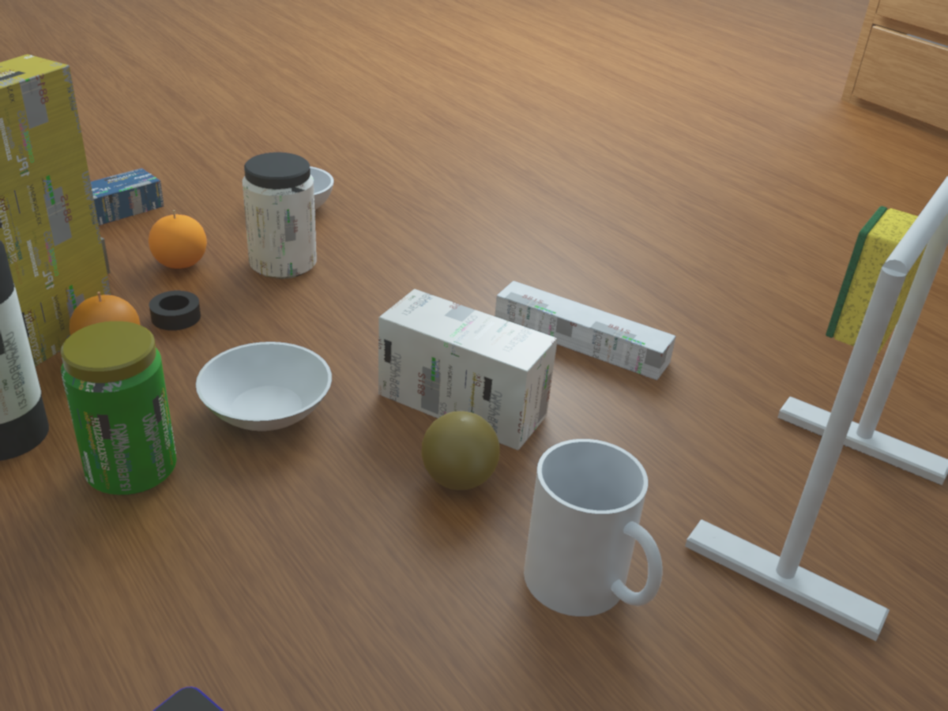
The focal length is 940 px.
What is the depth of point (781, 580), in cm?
75.9
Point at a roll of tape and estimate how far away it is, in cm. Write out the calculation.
Position in the image: (172, 317)
Endpoints: (150, 313), (199, 307)
Size in the image = sqrt((199 - 150)^2 + (313 - 307)^2) = 49 px
True size: about 5.0 cm
Depth = focal length * true size / size in the image = 940 * 5.0 / 49 = 95.9 cm
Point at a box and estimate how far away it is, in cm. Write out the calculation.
Position in the image: (587, 329)
Endpoints: (496, 300), (670, 359)
Size in the image = sqrt((670 - 496)^2 + (359 - 300)^2) = 184 px
True size: about 20.1 cm
Depth = focal length * true size / size in the image = 940 * 20.1 / 184 = 102.7 cm
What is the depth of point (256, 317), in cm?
104.9
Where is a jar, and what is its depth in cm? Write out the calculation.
Position in the image: (280, 215)
Endpoints: (276, 153), (283, 278)
Size in the image = sqrt((283 - 276)^2 + (278 - 153)^2) = 125 px
True size: about 14.4 cm
Depth = focal length * true size / size in the image = 940 * 14.4 / 125 = 108.3 cm
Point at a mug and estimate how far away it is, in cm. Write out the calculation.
Position in the image: (584, 540)
Endpoints: (571, 440), (600, 612)
Size in the image = sqrt((600 - 571)^2 + (612 - 440)^2) = 174 px
True size: about 13.5 cm
Depth = focal length * true size / size in the image = 940 * 13.5 / 174 = 72.9 cm
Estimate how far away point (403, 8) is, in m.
2.125
